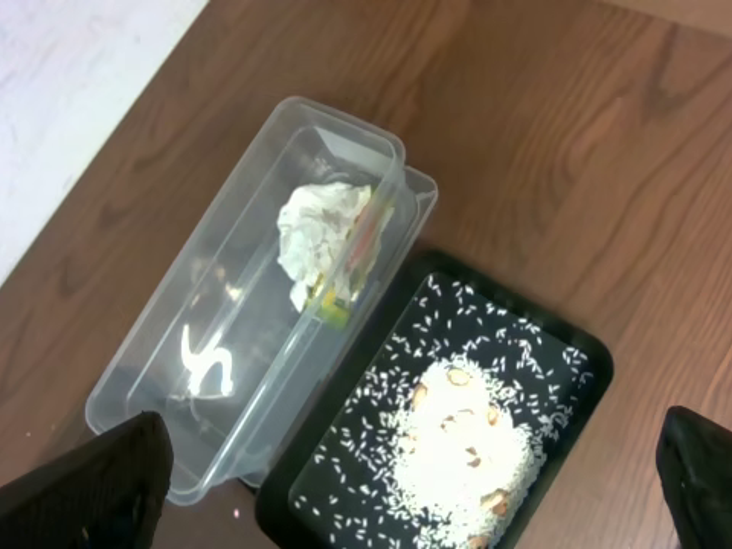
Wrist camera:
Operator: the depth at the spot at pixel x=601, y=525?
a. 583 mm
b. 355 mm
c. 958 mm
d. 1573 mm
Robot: b
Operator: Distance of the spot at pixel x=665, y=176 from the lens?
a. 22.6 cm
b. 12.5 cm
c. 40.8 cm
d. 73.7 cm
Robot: c
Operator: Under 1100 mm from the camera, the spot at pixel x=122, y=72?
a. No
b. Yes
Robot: b
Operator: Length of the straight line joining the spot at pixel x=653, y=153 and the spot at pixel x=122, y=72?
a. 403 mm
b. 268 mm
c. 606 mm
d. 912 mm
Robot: c
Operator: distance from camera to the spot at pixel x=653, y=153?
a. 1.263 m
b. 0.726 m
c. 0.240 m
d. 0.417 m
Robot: d
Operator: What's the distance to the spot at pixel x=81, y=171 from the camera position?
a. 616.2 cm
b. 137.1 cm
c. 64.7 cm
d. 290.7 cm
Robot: c
